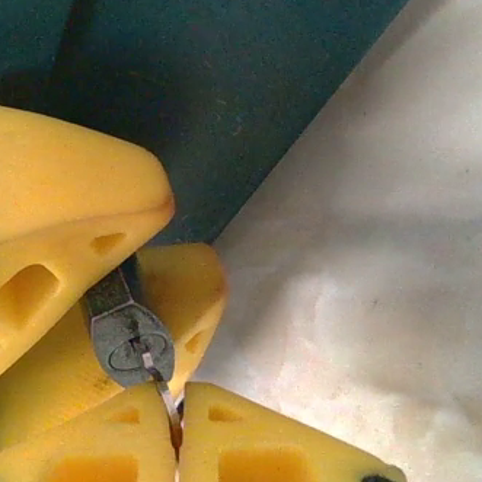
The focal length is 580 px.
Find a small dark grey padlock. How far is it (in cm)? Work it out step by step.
Pixel: (133, 340)
Opposite edges: (93, 343), (156, 316)
Apparent size = sqrt((156 - 93)^2 + (343 - 316)^2) = 69 px
Physical size: about 1.2 cm
Depth = focal length * physical size / apparent size = 580 * 1.2 / 69 = 10.1 cm
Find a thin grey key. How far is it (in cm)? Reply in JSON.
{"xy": [166, 395], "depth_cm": 8.6}
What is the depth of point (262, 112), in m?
0.127
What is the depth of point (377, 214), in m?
0.125
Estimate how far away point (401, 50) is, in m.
0.130
